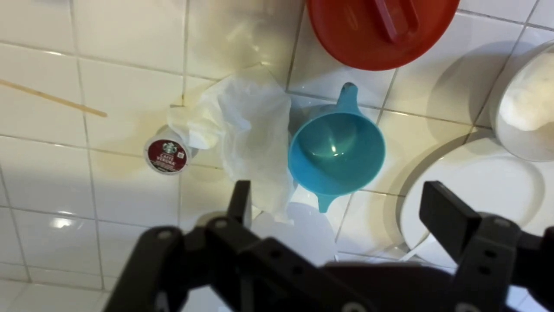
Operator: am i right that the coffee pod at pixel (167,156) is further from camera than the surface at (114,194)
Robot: No.
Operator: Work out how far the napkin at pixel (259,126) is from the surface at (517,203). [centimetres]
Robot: 34.9 cm.
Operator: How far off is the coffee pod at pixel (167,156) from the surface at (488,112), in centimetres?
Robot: 36.2 cm.
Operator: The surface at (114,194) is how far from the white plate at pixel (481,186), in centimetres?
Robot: 47.0 cm.
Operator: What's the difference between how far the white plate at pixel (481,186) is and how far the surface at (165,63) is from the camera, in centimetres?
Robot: 6.4 cm.
